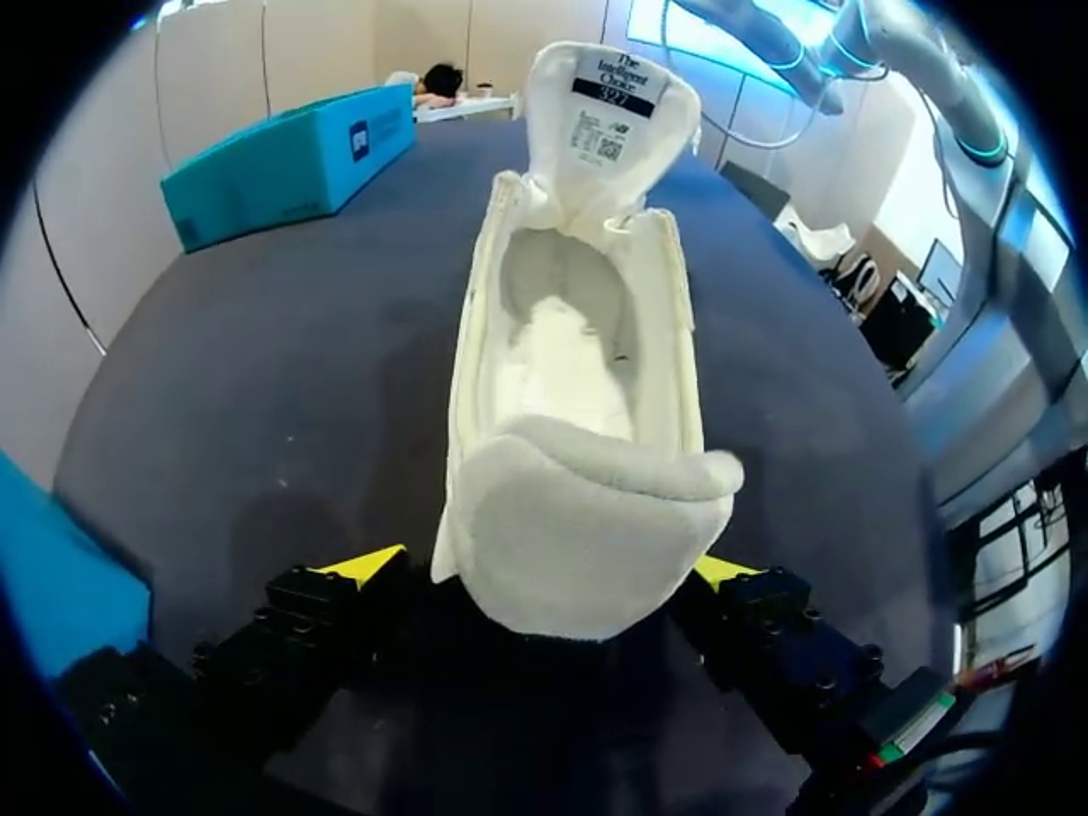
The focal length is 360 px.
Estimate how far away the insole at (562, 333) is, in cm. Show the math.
Real span: about 6.3 cm
Endpoints: (510, 330), (622, 337)
Apparent span = sqrt((622 - 510)^2 + (337 - 330)^2) = 112 px
Distance = focal length * real span / apparent span = 360 * 6.3 / 112 = 20.2 cm
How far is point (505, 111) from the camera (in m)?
1.500
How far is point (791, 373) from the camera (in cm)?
23.9
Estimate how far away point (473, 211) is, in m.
0.328
